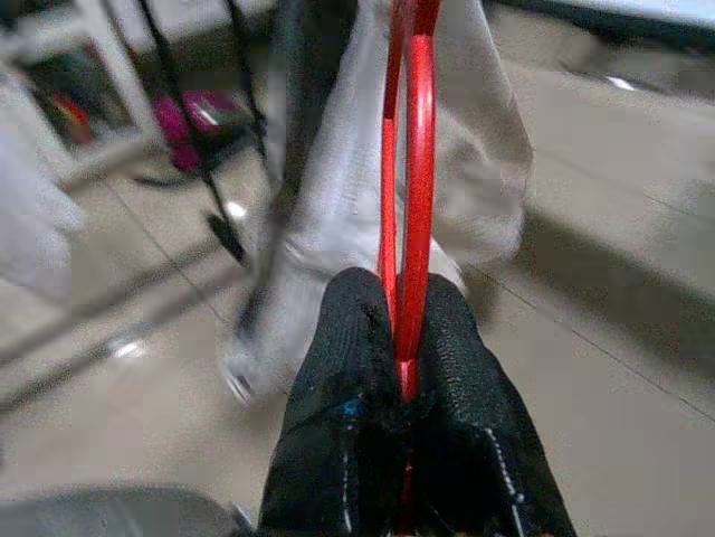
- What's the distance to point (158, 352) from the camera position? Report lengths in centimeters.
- Around 100.3 cm.
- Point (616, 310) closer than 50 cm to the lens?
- no
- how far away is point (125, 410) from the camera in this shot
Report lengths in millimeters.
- Somewhere near 926 mm.
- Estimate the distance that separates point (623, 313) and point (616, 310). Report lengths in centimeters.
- 1.6 cm
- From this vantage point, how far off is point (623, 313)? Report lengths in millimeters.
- 976 mm from the camera.
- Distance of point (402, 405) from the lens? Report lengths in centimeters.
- Depth: 6.4 cm.
